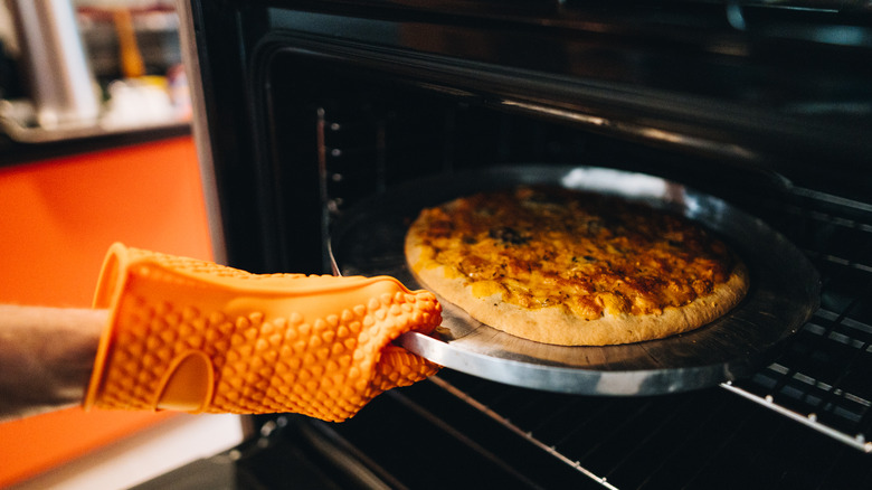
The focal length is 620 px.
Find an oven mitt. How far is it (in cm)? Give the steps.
Location: (252, 338)
Opposite edges: (104, 335), (429, 331)
Apparent size = √((429 - 104)² + (335 - 331)²) = 325 px
Real size ≈ 20.4 cm
Depth = focal length × real size / apparent size = 620 × 20.4 / 325 = 38.9 cm
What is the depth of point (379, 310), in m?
0.398
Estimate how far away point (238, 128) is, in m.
0.540
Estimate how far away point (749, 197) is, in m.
0.632
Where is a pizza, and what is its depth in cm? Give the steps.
Location: (572, 266)
Opposite edges: (405, 246), (747, 286)
Apparent size = √((747 - 405)² + (286 - 246)²) = 344 px
Real size ≈ 28.6 cm
Depth = focal length × real size / apparent size = 620 × 28.6 / 344 = 51.5 cm
